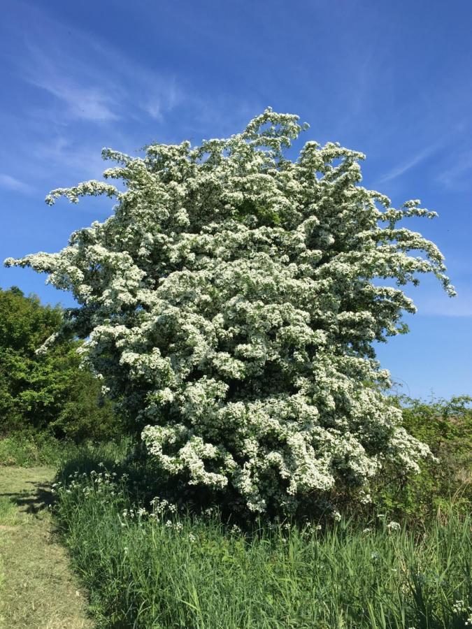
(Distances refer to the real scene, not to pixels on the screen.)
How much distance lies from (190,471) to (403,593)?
4.56m

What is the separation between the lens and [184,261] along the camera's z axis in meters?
11.5

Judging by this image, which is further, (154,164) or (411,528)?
(154,164)

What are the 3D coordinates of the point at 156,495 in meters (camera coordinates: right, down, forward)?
(-1.89, 4.31, 11.16)

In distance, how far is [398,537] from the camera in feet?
20.6

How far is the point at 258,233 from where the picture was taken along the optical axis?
10617mm

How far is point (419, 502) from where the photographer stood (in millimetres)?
9430

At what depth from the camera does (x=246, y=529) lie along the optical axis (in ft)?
32.2

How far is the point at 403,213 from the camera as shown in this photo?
495 inches

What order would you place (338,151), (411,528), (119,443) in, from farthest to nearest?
(119,443)
(338,151)
(411,528)

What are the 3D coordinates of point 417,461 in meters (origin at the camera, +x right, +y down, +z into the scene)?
(3.88, 3.15, 10.06)

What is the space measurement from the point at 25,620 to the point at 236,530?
3.76 metres

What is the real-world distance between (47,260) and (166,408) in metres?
4.80

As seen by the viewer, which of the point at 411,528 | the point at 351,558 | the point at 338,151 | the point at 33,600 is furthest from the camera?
the point at 338,151

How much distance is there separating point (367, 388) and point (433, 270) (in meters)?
3.24

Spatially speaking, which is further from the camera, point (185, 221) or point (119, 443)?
point (119, 443)

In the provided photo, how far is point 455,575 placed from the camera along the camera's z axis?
5324 mm

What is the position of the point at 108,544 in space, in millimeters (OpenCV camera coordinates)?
(-2124, 3825, 7801)

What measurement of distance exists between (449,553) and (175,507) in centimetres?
512

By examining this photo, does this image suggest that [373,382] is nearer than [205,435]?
No

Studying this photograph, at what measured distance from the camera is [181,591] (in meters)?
5.70

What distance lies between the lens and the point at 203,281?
32.5 feet

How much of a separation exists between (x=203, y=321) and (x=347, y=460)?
398cm
